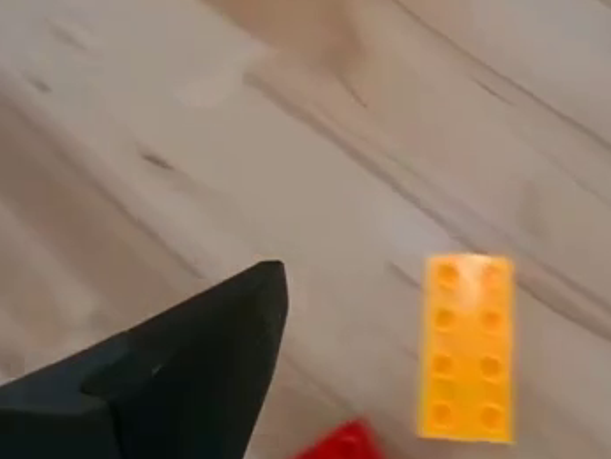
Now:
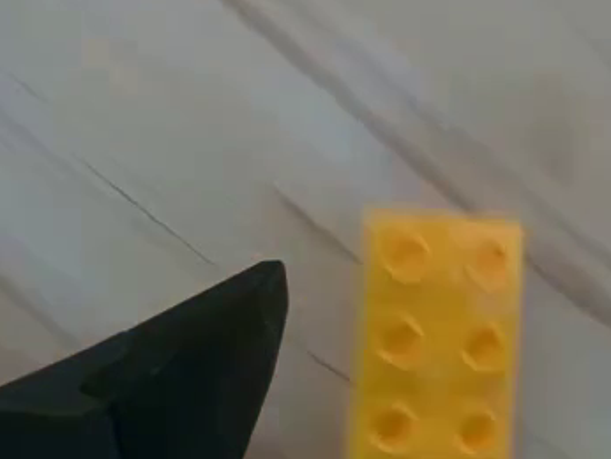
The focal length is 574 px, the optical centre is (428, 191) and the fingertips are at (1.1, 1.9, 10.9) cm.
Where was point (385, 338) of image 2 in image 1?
[438, 328]
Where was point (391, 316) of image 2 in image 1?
[440, 314]
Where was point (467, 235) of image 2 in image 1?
[479, 262]
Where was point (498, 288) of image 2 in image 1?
[498, 289]
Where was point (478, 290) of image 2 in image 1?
[487, 292]
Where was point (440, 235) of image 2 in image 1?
[464, 263]
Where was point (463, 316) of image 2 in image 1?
[479, 310]
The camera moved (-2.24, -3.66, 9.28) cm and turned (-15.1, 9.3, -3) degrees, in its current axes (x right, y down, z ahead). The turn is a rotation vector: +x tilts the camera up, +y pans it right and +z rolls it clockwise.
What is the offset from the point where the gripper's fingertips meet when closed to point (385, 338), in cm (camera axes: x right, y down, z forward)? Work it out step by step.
Match in image 1: (438, 328)
Lens distortion: small
Without the rotation = (438, 328) rotated by (15.1, -9.3, 3) degrees = (342, 172)
Parallax in y = 172 − 338 = -166 px
Pixels from centre = 172 − 191 = -19 px
Depth = (focal length × move down − pixels from centre × move ahead) / parallax = (574 × (-3.66) − (-19) × 9.28) / (-166) = (-2100.84 − (-176.32)) / (-166) = -1924.52 / (-166) = 11.6 cm
Right of the camera = (x − centre x) × depth / focal length = (385 − 428) × 11.6 / 574 = -0.9 cm
Down from the camera = (y − centre y) × depth / focal length = (338 − 191) × 11.6 / 574 = 3.0 cm
Offset = (right, down, depth) − fingertips = (-0.9, 3.0, 11.6) − (1.1, 1.9, 10.9) = (-2.0, 1.1, 0.7) cm
If I closed now, would that point be between the fingertips? maybe
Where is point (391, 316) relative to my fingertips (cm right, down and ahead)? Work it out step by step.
Match in image 1: (440, 314)
Lens distortion: small
Without the rotation = (440, 314) rotated by (15.1, -9.3, 3) degrees = (344, 159)
Parallax in y = 159 − 316 = -157 px
Pixels from centre = 159 − 191 = -32 px
Depth = (focal length × move down − pixels from centre × move ahead) / parallax = (574 × (-3.66) − (-32) × 9.28) / (-157) = (-2100.84 − (-296.96)) / (-157) = -1803.88 / (-157) = 11.5 cm
Right of the camera = (x − centre x) × depth / focal length = (391 − 428) × 11.5 / 574 = -0.7 cm
Down from the camera = (y − centre y) × depth / focal length = (316 − 191) × 11.5 / 574 = 2.5 cm
Offset = (right, down, depth) − fingertips = (-0.7, 2.5, 11.5) − (1.1, 1.9, 10.9) = (-1.8, 0.6, 0.6) cm
If I closed now, would that point be between the fingertips? yes
